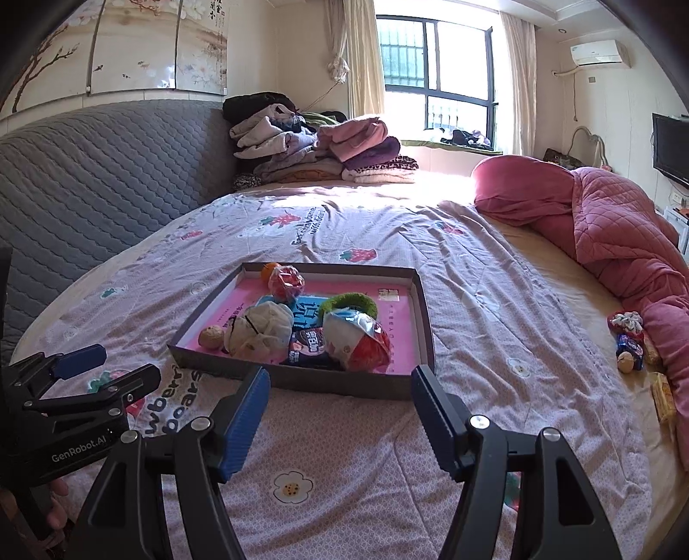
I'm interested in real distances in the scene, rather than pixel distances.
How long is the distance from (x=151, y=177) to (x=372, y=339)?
3.465 ft

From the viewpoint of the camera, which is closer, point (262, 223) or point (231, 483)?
point (231, 483)

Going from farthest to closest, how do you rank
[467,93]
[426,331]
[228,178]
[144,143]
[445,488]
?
[467,93]
[228,178]
[144,143]
[426,331]
[445,488]

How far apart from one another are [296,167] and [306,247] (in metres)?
0.93

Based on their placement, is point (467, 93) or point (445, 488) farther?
point (467, 93)

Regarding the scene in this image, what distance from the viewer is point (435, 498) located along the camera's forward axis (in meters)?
0.16

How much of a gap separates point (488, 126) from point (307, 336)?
3.84 meters

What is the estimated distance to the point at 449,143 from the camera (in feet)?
8.07

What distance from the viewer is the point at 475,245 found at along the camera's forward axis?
550 millimetres

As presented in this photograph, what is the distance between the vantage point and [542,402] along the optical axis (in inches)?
8.51

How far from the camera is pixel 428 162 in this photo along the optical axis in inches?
96.72

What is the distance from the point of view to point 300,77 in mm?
2016

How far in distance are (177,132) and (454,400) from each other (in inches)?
52.88

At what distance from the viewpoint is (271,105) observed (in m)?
1.15

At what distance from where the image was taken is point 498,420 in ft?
0.68

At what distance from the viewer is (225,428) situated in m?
0.07

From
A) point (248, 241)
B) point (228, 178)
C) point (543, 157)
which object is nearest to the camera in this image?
point (248, 241)

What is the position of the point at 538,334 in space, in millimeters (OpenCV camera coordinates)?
(266, 45, 284)

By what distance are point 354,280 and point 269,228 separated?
34.1 cm

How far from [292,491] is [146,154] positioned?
3.743ft

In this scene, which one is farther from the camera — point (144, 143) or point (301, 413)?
point (144, 143)

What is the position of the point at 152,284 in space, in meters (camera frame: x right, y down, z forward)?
(-0.397, -0.035, 0.450)

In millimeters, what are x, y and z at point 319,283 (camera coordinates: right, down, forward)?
(-37, -30, 435)
